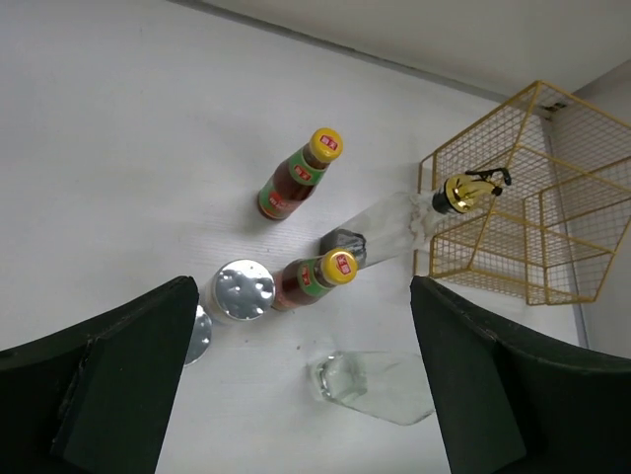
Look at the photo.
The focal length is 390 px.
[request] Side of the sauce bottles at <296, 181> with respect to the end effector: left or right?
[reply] left
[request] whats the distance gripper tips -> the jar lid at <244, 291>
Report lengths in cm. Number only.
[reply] 21.6
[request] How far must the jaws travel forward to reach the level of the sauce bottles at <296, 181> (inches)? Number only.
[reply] 9.5
